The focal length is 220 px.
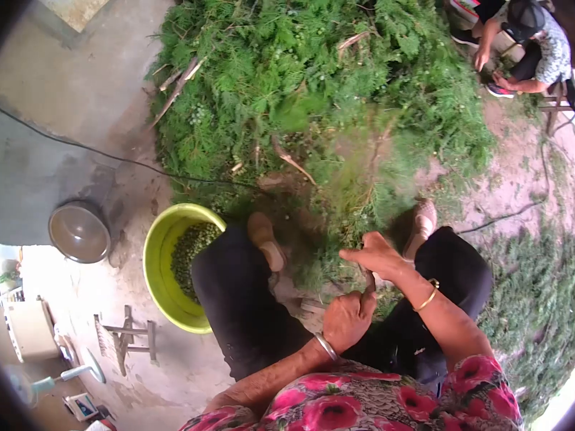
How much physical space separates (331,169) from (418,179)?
339 mm

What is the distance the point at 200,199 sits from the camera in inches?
34.67

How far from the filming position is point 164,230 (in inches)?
30.29

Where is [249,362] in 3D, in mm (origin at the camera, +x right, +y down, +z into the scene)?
(-76, 278, 346)

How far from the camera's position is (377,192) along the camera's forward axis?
1.510 feet

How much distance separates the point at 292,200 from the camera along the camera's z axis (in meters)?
0.813

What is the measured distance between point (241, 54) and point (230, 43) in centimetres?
5.7

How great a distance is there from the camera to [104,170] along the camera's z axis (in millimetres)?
1019

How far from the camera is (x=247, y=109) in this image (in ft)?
2.120

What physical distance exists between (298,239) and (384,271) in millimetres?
482

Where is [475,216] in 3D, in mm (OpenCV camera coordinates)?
(745, 14, 645)

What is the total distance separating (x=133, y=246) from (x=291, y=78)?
1120mm

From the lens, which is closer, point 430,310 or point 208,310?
point 430,310

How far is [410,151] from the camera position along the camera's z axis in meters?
0.727

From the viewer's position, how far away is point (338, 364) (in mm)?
309

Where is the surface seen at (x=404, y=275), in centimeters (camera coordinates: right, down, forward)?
(18.3, 9.7, 30.4)

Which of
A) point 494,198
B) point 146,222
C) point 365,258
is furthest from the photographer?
point 146,222

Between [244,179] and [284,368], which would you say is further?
[244,179]

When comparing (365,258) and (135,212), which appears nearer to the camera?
(365,258)

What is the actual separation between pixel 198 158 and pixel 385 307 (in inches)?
35.90

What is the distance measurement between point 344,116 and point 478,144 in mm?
599

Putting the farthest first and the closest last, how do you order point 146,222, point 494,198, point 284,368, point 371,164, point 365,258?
point 146,222, point 494,198, point 371,164, point 365,258, point 284,368

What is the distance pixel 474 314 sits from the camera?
0.270 meters
